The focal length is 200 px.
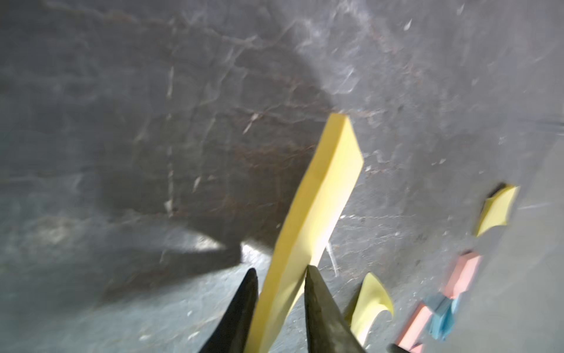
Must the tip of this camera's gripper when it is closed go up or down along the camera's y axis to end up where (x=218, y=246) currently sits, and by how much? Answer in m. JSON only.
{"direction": "up", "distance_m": 0.018}

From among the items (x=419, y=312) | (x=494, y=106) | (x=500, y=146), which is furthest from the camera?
(x=419, y=312)

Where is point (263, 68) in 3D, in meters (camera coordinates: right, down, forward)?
(-0.007, -0.036, 0.076)

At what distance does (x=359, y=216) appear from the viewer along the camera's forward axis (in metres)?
0.141

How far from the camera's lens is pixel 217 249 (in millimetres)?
89

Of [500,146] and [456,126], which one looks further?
[500,146]

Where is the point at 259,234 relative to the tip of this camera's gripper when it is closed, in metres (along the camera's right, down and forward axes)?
(-0.011, -0.020, 0.003)

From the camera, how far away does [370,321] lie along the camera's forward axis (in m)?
0.185

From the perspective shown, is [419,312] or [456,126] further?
[419,312]

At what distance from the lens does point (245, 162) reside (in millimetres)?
83

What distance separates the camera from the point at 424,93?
138 mm

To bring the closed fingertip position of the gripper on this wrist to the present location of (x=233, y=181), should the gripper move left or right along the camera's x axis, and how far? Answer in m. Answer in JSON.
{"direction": "left", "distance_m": 0.020}

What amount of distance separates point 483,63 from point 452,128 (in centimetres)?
5.7

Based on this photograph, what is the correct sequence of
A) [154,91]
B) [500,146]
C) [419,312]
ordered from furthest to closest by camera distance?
[419,312] → [500,146] → [154,91]

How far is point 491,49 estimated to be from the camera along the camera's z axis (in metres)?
0.173

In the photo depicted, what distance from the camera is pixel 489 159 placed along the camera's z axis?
263 millimetres

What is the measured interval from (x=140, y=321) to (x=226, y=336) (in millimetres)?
45

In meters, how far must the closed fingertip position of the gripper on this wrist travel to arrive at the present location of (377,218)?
0.097

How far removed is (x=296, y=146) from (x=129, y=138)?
64mm

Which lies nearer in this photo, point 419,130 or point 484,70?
point 419,130

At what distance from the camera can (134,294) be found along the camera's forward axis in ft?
0.249

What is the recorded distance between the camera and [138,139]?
0.206 feet

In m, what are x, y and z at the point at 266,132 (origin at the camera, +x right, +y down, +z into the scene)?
(-0.006, -0.014, 0.085)

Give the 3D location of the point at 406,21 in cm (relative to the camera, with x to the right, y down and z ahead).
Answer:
(6.9, -7.6, 10.9)

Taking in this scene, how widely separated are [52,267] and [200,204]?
45 millimetres

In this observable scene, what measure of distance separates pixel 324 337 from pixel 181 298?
6.3 centimetres

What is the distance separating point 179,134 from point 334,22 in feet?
0.257
